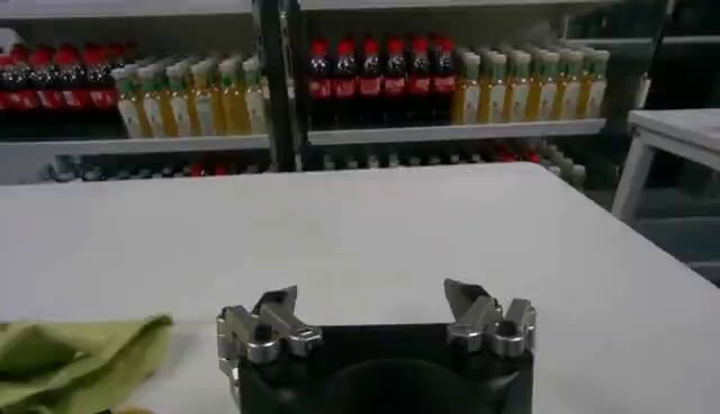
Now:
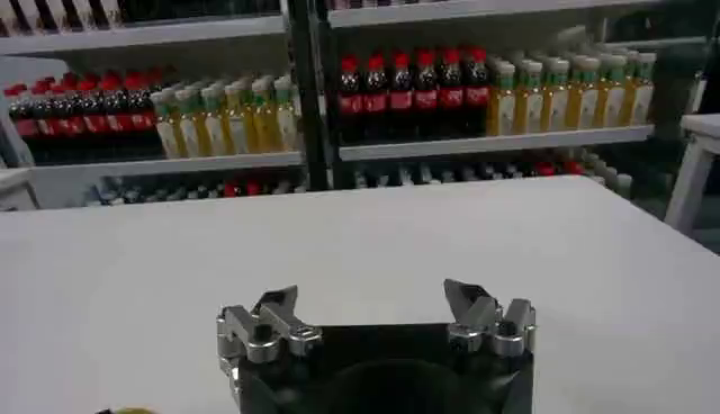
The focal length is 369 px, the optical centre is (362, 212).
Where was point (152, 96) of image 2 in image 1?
[113, 72]
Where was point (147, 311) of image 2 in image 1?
[110, 284]
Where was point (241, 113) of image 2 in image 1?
[208, 93]
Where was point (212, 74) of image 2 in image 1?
[177, 52]
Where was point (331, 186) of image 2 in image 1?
[299, 170]
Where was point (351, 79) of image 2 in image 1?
[321, 63]
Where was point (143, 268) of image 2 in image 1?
[105, 244]
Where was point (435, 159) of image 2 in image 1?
[403, 145]
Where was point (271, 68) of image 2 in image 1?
[240, 48]
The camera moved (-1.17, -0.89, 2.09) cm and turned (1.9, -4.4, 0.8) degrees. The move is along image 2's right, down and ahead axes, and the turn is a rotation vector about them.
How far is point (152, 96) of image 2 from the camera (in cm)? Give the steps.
Same point in image 1: (113, 72)
Lens distortion: small
With the camera's turn undone = (113, 72) rotated by (-1.9, 4.4, -0.8) degrees = (153, 95)
Shift in x = 153 - 152 = 1 px, too small to triangulate
Depth ≈ 104.3 cm
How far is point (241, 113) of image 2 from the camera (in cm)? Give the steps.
Same point in image 1: (208, 93)
Lens distortion: small
With the camera's turn undone = (208, 93) rotated by (-1.9, 4.4, -0.8) degrees = (240, 111)
Shift in y = 111 - 113 = -2 px, too small to triangulate
Depth ≈ 105.5 cm
